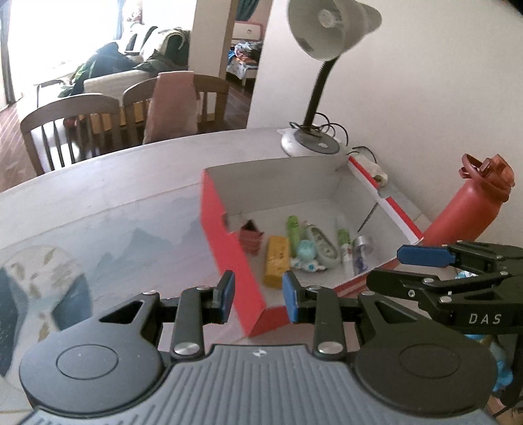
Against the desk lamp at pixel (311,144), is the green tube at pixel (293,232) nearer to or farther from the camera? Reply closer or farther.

Closer.

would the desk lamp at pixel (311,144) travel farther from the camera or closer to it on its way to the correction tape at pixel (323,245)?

Closer.

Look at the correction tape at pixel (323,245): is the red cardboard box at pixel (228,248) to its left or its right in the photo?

Left.

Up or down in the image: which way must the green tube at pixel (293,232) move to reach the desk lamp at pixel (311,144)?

Up.

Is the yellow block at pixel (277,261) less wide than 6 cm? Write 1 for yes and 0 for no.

1

